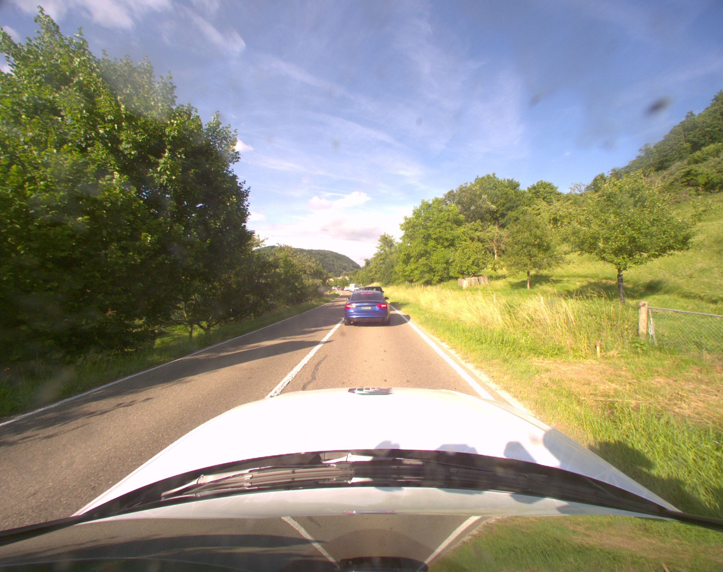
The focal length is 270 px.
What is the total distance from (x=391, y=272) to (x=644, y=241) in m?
52.6

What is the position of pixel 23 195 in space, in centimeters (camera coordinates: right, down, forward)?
(-616, -157, 486)

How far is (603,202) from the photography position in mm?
10320

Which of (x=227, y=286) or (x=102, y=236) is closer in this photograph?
(x=102, y=236)

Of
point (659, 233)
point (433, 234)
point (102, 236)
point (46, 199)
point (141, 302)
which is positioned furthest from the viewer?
point (433, 234)

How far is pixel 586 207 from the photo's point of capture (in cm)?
1040

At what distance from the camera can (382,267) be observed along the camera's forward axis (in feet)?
220

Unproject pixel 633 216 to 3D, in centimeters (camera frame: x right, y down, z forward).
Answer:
(868, -218, 881)

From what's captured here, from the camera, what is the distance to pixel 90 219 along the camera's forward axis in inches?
230

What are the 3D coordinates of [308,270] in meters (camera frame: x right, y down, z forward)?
(-7.27, -1.70, 34.02)

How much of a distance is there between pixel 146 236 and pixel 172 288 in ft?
5.02

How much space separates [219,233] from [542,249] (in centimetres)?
1936

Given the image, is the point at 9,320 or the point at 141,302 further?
the point at 141,302

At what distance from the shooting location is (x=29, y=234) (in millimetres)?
4544

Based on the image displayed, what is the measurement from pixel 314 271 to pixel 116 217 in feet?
102

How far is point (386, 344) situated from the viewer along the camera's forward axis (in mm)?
7090

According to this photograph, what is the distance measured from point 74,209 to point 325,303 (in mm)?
21325

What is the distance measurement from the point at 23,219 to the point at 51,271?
125 cm

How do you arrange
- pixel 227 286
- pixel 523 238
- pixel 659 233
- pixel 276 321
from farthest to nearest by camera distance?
1. pixel 523 238
2. pixel 227 286
3. pixel 276 321
4. pixel 659 233

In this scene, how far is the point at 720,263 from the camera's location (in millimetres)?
12854

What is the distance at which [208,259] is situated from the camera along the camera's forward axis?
936 centimetres

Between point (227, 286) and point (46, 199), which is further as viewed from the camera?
point (227, 286)

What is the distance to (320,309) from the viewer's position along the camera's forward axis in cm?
1935
